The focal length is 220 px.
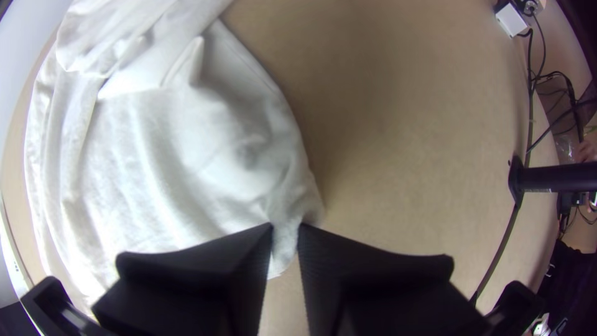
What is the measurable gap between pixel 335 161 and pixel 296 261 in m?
0.068

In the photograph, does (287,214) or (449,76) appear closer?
(287,214)

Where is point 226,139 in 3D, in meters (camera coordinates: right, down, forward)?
(-0.034, -0.019, 0.123)

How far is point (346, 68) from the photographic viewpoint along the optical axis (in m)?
0.137

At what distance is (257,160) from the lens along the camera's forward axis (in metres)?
0.123

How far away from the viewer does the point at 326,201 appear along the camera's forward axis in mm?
132

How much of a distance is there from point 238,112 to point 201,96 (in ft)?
0.093

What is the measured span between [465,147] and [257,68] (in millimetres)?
182

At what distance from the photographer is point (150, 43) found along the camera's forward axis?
125 mm

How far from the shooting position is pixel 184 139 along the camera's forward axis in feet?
0.425

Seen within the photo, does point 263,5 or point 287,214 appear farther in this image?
point 263,5

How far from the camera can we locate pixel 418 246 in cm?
13.1

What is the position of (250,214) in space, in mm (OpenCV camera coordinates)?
(-19, 25, 124)

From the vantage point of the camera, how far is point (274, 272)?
12.5cm

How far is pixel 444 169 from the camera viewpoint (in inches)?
5.27

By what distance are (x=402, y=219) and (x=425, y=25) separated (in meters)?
0.190

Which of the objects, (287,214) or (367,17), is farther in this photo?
(367,17)

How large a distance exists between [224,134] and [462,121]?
0.195 meters

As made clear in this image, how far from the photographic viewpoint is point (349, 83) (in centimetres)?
13.6

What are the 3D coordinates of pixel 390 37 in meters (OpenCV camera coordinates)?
(0.091, -0.115, 0.139)

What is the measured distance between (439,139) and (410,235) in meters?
0.078
